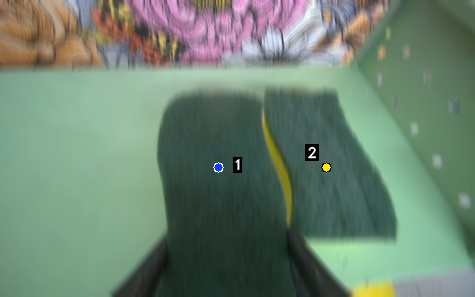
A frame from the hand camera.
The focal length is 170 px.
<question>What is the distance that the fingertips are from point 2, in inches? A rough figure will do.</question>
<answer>3 in</answer>
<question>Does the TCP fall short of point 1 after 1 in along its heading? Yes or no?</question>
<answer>no</answer>
